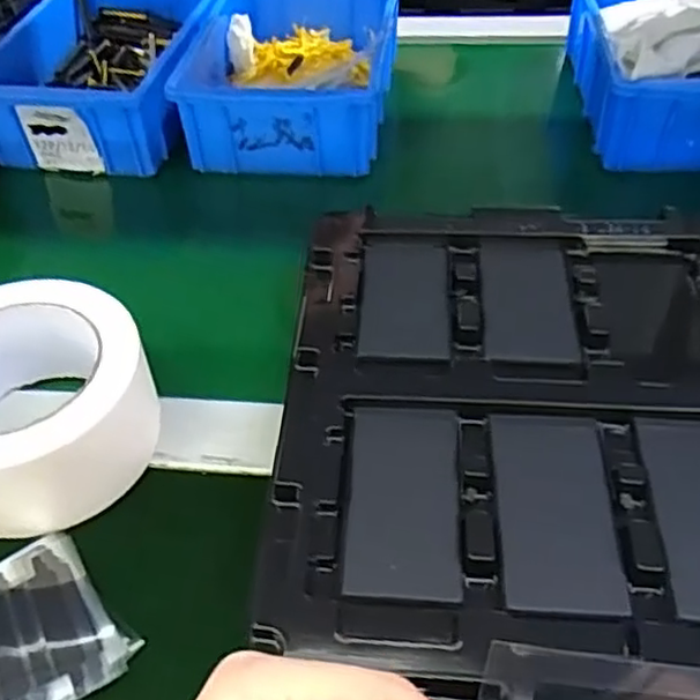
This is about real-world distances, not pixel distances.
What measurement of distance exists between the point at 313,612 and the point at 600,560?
108 mm

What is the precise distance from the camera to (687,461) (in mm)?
320

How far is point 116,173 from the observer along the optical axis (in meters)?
0.550

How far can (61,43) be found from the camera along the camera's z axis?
639 millimetres

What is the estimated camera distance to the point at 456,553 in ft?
0.958

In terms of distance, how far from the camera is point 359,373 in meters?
0.358

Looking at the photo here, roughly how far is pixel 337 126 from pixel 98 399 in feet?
0.863

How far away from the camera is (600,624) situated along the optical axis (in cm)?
27.1

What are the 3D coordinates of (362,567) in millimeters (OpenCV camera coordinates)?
(5, 82, 290)

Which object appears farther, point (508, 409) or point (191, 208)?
point (191, 208)

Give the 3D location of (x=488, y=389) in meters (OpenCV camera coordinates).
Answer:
(0.061, 0.018, 0.348)

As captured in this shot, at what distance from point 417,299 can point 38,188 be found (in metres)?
0.330

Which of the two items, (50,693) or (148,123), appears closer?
(50,693)

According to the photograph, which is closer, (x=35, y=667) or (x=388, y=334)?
(x=35, y=667)

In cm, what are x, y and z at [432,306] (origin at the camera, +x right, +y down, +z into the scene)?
(4.1, -2.1, 39.1)

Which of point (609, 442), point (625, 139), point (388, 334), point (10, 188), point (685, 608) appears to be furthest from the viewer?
point (10, 188)

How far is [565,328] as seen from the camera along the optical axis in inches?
14.80

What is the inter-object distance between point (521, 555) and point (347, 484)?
0.240ft

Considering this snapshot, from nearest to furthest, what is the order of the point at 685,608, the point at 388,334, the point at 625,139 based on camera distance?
the point at 685,608 → the point at 388,334 → the point at 625,139

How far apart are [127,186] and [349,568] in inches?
14.61

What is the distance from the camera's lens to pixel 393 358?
367mm

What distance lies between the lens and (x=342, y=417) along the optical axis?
0.337m

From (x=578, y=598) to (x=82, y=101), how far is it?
1.407 ft
